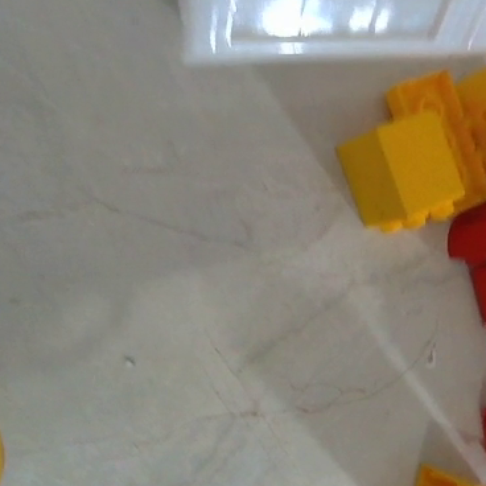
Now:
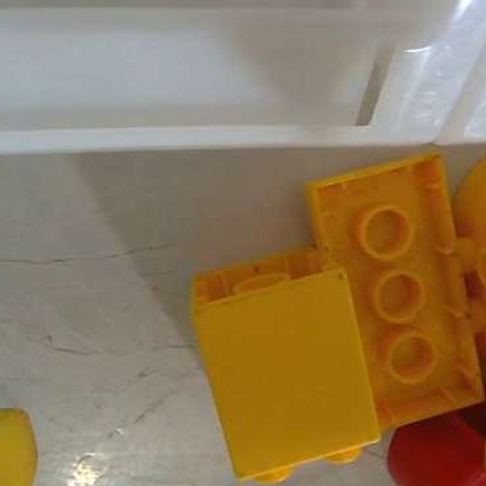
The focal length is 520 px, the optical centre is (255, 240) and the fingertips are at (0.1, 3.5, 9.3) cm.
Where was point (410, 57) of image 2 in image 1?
[456, 2]
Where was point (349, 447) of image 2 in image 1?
[449, 200]
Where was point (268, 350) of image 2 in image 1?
[409, 148]
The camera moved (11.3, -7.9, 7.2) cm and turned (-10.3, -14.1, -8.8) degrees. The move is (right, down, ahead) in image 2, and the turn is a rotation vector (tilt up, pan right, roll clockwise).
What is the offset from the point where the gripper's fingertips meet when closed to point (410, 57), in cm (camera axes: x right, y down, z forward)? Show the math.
Match in image 1: (456, 2)
Lens distortion: small
With the camera's turn undone = (456, 2) rotated by (10.3, 14.1, 8.8) degrees = (713, -119)
Parallax in x = 713 − 410 = 303 px
Pixels from centre = 713 − 255 = 458 px
Depth = (focal length × move right − pixels from centre × move ahead) / parallax = (520 × 11.3 − 458 × 7.2) / 303 = (5876 − 3297.6) / 303 = 2578.4 / 303 = 8.5 cm
Right of the camera = (x − centre x) × depth / focal length = (410 − 255) × 8.5 / 520 = 2.5 cm
Down from the camera = (y − centre y) × depth / focal length = (57 − 240) × 8.5 / 520 = -3.0 cm
Offset = (right, down, depth) − fingertips = (2.5, -3.0, 8.5) − (0.1, 3.5, 9.3) = (2.4, -6.5, -0.8) cm
Between the fingers? no
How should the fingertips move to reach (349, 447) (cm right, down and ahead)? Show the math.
Match in image 1: (449, 200)
Lens distortion: small
With the camera's turn undone = (449, 200) rotated by (10.3, 14.1, 8.8) degrees = (634, 138)
Parallax in y = 138 − 447 = -309 px
Pixels from centre = 138 − 240 = -102 px
Depth = (focal length × move down − pixels from centre × move ahead) / parallax = (520 × (-7.9) − (-102) × 7.2) / (-309) = (-4108 − (-734.4)) / (-309) = -3373.6 / (-309) = 10.9 cm
Right of the camera = (x − centre x) × depth / focal length = (349 − 255) × 10.9 / 520 = 2.0 cm
Down from the camera = (y − centre y) × depth / focal length = (447 − 240) × 10.9 / 520 = 4.3 cm
Offset = (right, down, depth) − fingertips = (2.0, 4.3, 10.9) − (0.1, 3.5, 9.3) = (1.9, 0.8, 1.6) cm
Between the fingers? maybe
